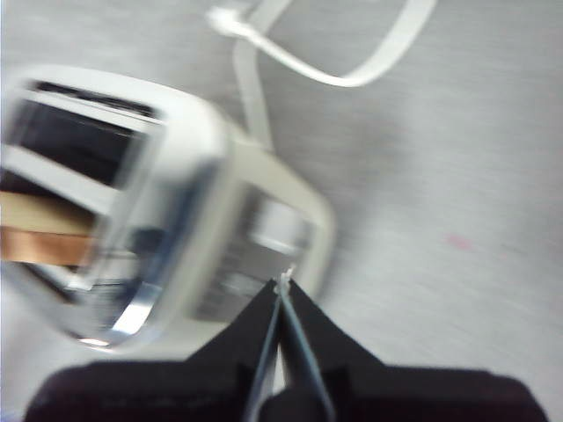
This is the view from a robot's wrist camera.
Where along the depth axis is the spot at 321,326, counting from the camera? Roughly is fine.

Its depth is about 0.10 m.

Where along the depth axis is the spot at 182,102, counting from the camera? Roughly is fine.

Its depth is about 0.22 m.

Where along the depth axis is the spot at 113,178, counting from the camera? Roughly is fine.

Its depth is about 0.24 m.

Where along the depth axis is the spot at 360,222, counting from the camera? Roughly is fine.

Its depth is about 0.35 m.

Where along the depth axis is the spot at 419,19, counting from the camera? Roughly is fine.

Its depth is about 0.38 m.

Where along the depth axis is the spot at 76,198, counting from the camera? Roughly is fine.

Its depth is about 0.25 m.

